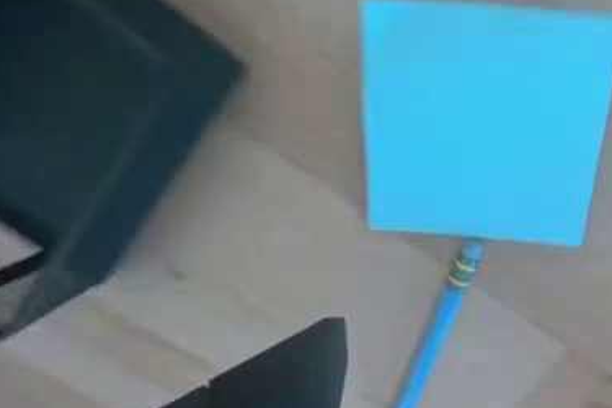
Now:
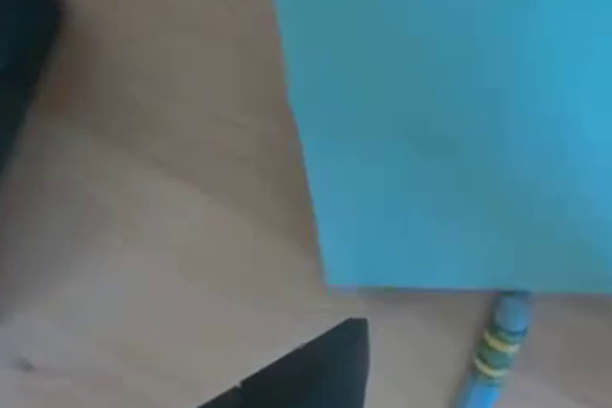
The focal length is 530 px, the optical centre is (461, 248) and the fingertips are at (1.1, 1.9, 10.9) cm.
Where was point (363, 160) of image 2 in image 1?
[400, 153]
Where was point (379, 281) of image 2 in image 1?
[399, 227]
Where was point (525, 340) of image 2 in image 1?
[479, 265]
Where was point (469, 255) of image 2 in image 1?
[450, 207]
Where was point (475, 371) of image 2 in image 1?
[449, 283]
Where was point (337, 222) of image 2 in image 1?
[382, 187]
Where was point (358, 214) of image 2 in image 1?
[394, 182]
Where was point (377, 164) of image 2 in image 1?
[407, 154]
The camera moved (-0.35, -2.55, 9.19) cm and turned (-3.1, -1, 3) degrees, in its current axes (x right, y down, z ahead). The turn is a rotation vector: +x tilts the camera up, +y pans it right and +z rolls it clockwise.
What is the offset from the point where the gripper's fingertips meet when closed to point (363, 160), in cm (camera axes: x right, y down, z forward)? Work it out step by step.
In image 1: (400, 153)
Lens distortion: small
Without the rotation = (400, 153) rotated by (3.1, 1, -3) degrees = (403, 126)
Disparity in x = 403 - 363 = 40 px
Pixels from centre = 403 - 461 = -58 px
Depth = (focal length * move right - pixels from centre * move ahead) / disparity = (530 * (-0.35) - (-58) * 9.19) / 40 = (-185.5 - (-533.02)) / 40 = 347.52 / 40 = 8.7 cm
Right of the camera = (x - centre x) * depth / focal length = (363 - 461) * 8.7 / 530 = -1.6 cm
Down from the camera = (y - centre y) * depth / focal length = (160 - 248) * 8.7 / 530 = -1.4 cm
From the fingertips = (right, down, depth) - fingertips = (-1.6, -1.4, 8.7) - (1.1, 1.9, 10.9) = (-2.7, -3.3, -2.2) cm
Between the fingers? no
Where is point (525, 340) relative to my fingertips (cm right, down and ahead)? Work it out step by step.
In image 1: (479, 265)
Lens distortion: small
Without the rotation = (479, 265) rotated by (3.1, 1, -3) degrees = (488, 235)
Disparity in y = 235 - 340 = -105 px
Pixels from centre = 235 - 248 = -13 px
Depth = (focal length * move down - pixels from centre * move ahead) / disparity = (530 * (-2.55) - (-13) * 9.19) / (-105) = (-1351.5 - (-119.47)) / (-105) = -1232.03 / (-105) = 11.7 cm
Right of the camera = (x - centre x) * depth / focal length = (525 - 461) * 11.7 / 530 = 1.4 cm
Down from the camera = (y - centre y) * depth / focal length = (340 - 248) * 11.7 / 530 = 2.0 cm
From the fingertips = (right, down, depth) - fingertips = (1.4, 2.0, 11.7) - (1.1, 1.9, 10.9) = (0.3, 0.1, 0.8) cm
Between the fingers? maybe
